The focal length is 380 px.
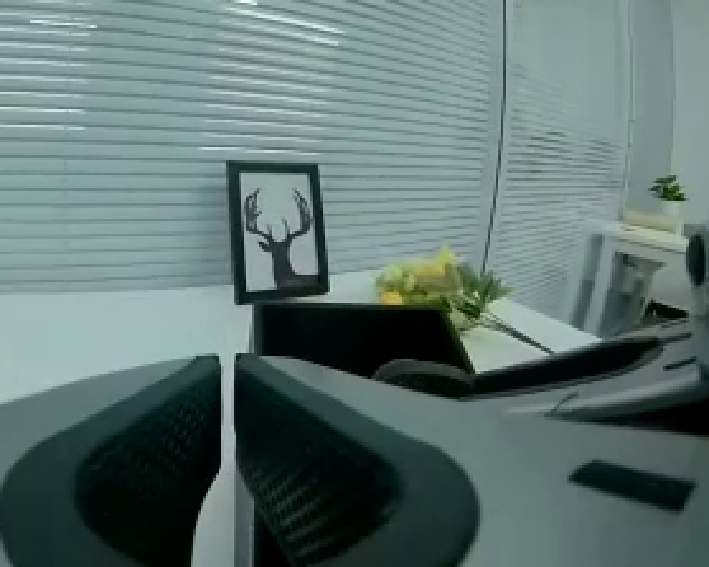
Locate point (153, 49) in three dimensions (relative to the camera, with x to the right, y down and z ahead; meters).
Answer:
(-0.255, -0.306, 0.395)

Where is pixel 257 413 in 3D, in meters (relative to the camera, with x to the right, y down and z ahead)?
(-0.024, 0.035, 0.104)

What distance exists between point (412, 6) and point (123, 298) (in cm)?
73.3

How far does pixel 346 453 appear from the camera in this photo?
7.8cm

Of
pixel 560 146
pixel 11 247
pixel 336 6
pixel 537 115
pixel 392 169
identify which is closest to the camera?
pixel 11 247

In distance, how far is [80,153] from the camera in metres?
0.389

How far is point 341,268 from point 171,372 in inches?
25.16

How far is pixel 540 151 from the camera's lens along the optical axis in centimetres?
106.7

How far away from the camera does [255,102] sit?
0.516 m

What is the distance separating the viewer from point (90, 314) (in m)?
0.416

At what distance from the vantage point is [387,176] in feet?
2.386

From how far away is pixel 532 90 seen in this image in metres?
0.969

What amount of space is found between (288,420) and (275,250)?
1.562ft

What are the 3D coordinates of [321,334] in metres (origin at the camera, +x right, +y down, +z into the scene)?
(-0.021, 0.034, 0.267)

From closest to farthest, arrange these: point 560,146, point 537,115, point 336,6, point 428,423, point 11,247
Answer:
1. point 428,423
2. point 11,247
3. point 336,6
4. point 537,115
5. point 560,146

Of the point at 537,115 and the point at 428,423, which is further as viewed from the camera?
the point at 537,115

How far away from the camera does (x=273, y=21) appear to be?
0.485 m

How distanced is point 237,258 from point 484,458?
48.1cm

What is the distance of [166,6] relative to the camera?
381 mm

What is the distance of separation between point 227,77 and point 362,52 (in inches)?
10.28

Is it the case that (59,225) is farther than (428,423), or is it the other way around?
(59,225)

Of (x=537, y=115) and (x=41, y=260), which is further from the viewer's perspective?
(x=537, y=115)

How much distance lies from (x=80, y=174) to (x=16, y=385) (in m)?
0.280
